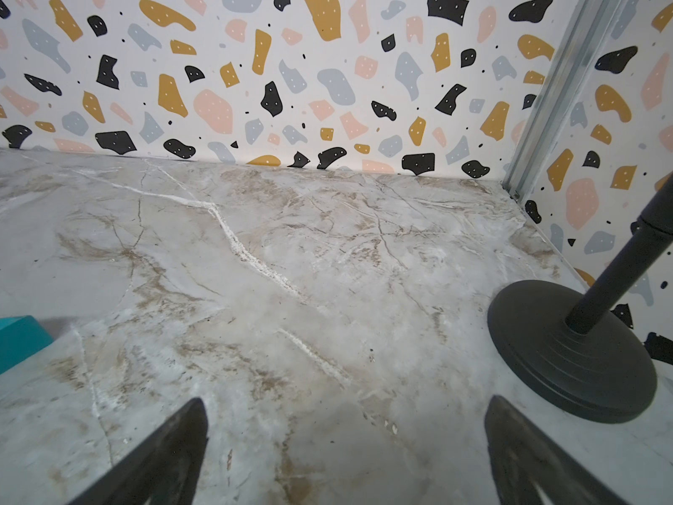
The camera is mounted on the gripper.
Quick one: the spot at (364,200) nearer the lens than the spot at (56,355)? Yes or no?
no
What distance is the spot at (523,384) from the camera at? Measure in centimetres. Roughly is fine.
20
i need the depth for the spot at (17,251)
Measure in centimetres. Roughly is fine.
28
is the spot at (382,81) further away than 90 centimeters from cam
Yes or no?
no
Checking: how far is the spot at (54,325) from my camera right now? Measure in centimetres. Roughly is fine.
22
the camera and the spot at (557,405) less than 42 centimeters apart? Yes or no?
yes
